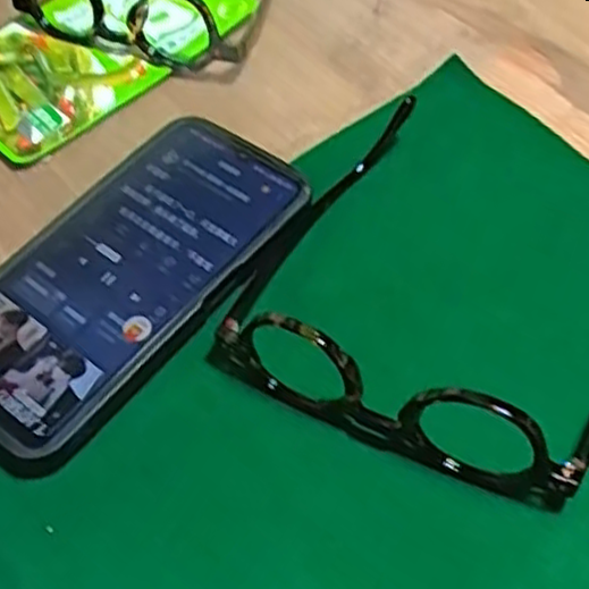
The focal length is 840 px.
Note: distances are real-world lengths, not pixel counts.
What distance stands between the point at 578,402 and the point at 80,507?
0.185 m

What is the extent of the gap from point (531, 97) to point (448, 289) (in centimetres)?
12.3

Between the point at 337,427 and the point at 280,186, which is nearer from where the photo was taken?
the point at 337,427

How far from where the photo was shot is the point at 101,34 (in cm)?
44.7

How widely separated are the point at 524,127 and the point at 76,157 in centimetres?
21.4

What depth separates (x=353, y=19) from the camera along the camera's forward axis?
0.452 meters

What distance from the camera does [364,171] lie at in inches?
14.78

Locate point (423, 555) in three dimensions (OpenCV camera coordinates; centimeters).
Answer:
(4.3, 8.8, 28.2)

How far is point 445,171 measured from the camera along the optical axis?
14.90 inches

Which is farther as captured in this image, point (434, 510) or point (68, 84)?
point (68, 84)

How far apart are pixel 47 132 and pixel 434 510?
0.263 metres

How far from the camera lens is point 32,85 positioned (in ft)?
1.429

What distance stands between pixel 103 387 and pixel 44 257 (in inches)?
2.83

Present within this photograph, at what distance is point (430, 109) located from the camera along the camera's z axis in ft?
1.326

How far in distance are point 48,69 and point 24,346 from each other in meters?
0.187

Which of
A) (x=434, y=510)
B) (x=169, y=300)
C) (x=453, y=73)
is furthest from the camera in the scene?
(x=453, y=73)

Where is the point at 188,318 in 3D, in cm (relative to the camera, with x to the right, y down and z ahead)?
(-4.2, 0.9, 33.0)

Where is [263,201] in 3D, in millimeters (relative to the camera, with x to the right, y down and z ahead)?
(-13, -40, 362)

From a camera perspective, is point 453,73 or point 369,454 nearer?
point 369,454

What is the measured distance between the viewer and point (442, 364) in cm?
32.1

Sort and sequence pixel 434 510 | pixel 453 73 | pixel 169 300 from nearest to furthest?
pixel 434 510
pixel 169 300
pixel 453 73

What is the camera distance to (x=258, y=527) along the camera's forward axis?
297mm

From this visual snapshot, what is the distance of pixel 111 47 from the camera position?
17.60 inches
